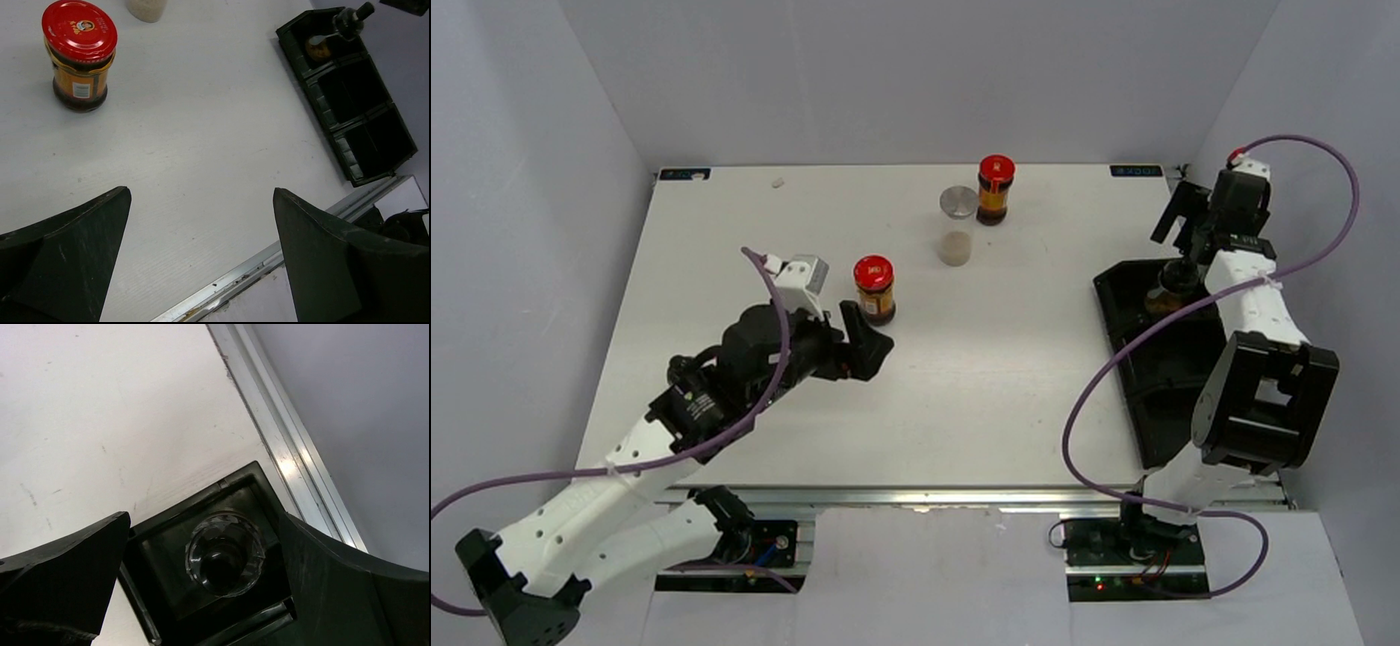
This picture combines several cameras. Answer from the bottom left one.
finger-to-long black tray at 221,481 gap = 8cm
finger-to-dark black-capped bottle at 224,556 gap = 3cm
